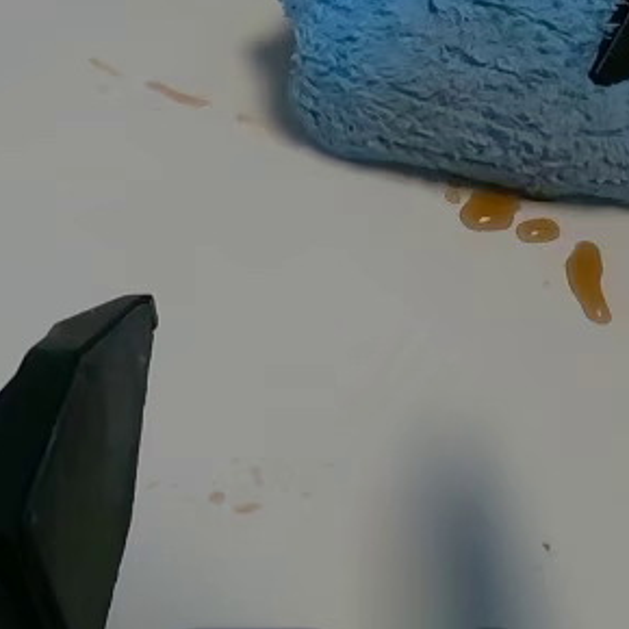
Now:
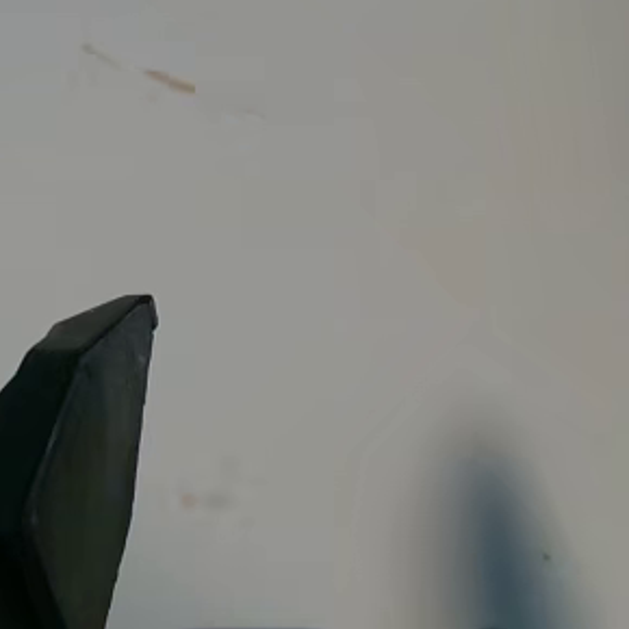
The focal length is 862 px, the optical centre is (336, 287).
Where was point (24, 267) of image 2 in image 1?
[33, 282]
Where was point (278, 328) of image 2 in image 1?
[277, 339]
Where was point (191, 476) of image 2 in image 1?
[194, 484]
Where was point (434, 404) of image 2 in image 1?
[427, 412]
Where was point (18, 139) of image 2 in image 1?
[25, 155]
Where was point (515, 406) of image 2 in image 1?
[504, 413]
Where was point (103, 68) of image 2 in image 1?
[106, 81]
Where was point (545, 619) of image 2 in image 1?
[530, 619]
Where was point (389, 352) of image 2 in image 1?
[383, 361]
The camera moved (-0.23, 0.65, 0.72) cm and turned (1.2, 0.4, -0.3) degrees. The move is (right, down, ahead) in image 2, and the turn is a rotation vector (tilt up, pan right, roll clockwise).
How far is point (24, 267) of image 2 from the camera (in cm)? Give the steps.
Match in image 1: (33, 282)
Lens distortion: small
Corrected for the turn = (33, 282) rotated by (-1.2, -0.4, 0.3) degrees = (26, 298)
Shift in y = 298 − 267 = 31 px
Pixels from centre = 298 − 287 = 11 px
Depth = (focal length × move down − pixels from centre × move ahead) / shift = (862 × 0.65 − 11 × 0.72) / 31 = (560.3 − 7.92) / 31 = 552.38 / 31 = 17.8 cm
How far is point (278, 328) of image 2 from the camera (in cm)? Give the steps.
Match in image 1: (277, 339)
Lens distortion: small
Corrected for the turn = (277, 339) rotated by (-1.2, -0.4, 0.3) degrees = (271, 357)
Shift in y = 357 − 328 = 29 px
Pixels from centre = 357 − 287 = 70 px
Depth = (focal length × move down − pixels from centre × move ahead) / shift = (862 × 0.65 − 70 × 0.72) / 29 = (560.3 − 50.4) / 29 = 509.9 / 29 = 17.6 cm
